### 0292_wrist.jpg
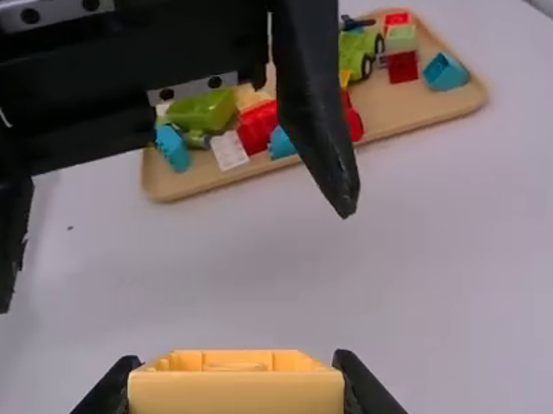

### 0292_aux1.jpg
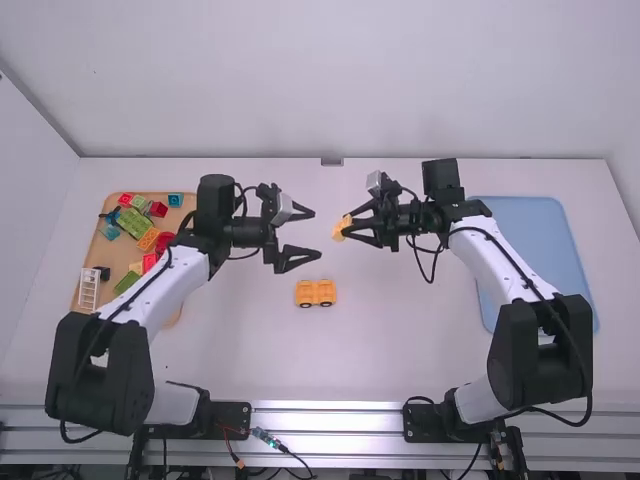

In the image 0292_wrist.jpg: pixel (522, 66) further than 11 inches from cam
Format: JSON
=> {"estimate": true}
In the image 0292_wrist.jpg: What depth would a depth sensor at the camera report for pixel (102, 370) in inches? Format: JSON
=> {"estimate_in": 16.6}
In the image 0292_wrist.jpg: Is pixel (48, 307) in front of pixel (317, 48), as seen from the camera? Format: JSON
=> {"estimate": false}
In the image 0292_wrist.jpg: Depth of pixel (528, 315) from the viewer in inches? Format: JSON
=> {"estimate_in": 14.9}
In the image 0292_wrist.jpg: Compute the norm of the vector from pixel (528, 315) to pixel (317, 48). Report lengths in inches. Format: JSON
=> {"estimate_in": 11.9}
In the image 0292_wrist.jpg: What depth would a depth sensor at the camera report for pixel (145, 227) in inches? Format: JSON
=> {"estimate_in": 21.1}
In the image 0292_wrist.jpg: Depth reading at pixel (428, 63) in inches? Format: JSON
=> {"estimate_in": 24.6}
